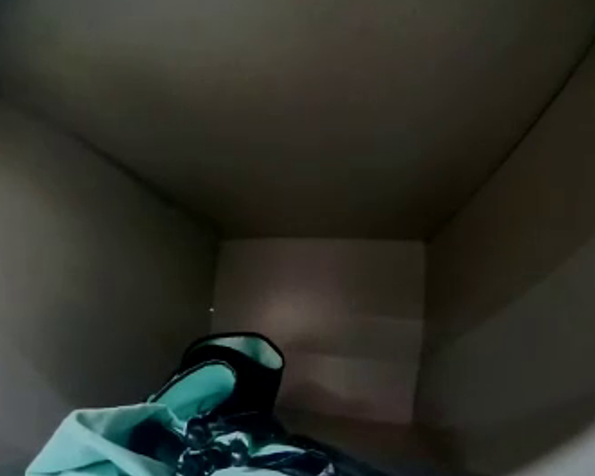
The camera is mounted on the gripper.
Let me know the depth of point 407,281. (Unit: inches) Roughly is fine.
13 in
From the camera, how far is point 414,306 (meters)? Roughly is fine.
0.33 m
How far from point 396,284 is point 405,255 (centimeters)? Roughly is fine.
4 cm
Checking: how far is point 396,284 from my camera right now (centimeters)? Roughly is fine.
34 cm
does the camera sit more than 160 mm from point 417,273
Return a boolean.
true
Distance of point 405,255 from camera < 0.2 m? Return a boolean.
false
